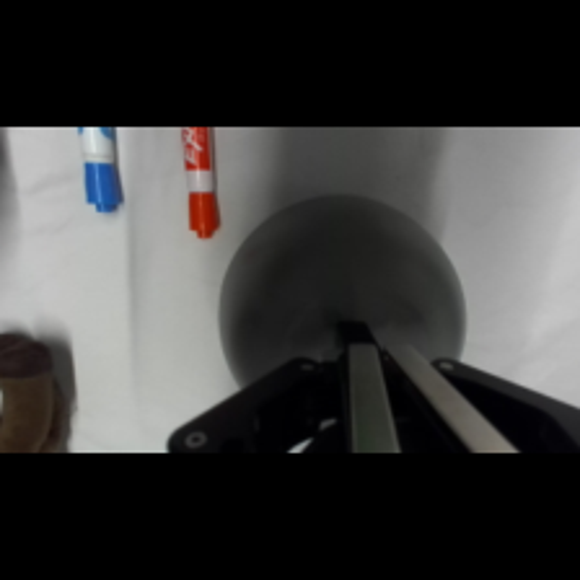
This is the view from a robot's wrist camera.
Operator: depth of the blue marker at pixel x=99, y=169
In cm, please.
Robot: 19.1 cm
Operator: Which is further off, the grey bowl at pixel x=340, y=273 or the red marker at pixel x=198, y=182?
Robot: the red marker
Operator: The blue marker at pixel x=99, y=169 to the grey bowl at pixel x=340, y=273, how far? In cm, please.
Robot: 15.9 cm
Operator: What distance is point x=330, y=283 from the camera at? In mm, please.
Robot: 159 mm
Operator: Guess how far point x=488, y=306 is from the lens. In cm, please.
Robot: 24.1 cm
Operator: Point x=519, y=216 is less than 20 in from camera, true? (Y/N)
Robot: Y
